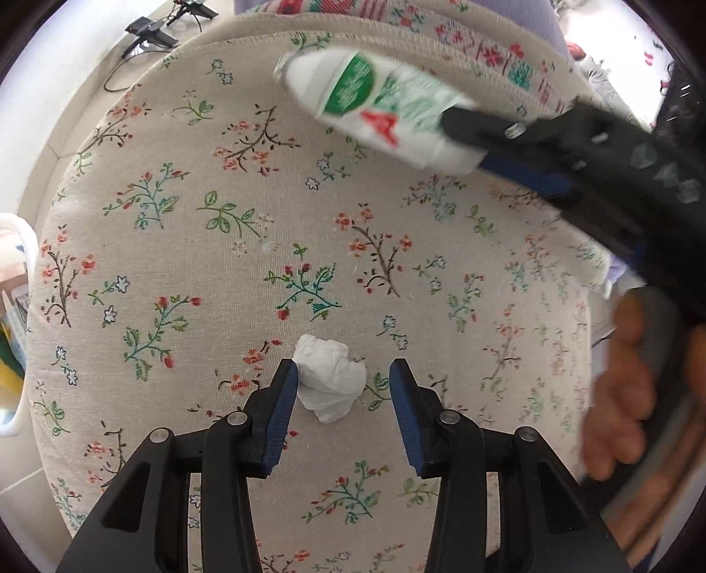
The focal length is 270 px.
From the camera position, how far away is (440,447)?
0.07 meters

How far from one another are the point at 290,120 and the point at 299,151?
2.5 cm

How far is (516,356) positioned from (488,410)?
5.9cm

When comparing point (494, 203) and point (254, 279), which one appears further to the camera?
point (494, 203)

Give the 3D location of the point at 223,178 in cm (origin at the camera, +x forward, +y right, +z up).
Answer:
(14.1, -7.4, 7.2)

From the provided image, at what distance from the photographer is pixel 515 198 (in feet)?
0.59

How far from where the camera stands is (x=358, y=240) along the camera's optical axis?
16.7 cm

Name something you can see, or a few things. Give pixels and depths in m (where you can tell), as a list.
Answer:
- floral cushion [220,247]: 0.136 m
- bottle [379,108]
- crumpled white tissue [331,376]: 0.130 m

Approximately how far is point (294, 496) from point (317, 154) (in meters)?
0.21

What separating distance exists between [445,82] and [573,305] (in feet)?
1.09

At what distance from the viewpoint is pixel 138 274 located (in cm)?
11.6

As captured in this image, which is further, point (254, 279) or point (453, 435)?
point (254, 279)

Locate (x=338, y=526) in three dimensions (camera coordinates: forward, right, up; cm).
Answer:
(12.7, -0.5, -14.6)

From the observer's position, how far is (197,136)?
0.14 m

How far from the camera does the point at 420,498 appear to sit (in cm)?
14.9

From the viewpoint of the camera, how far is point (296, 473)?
12.7 centimetres

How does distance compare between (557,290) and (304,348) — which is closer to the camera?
(304,348)

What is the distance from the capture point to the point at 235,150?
146 mm
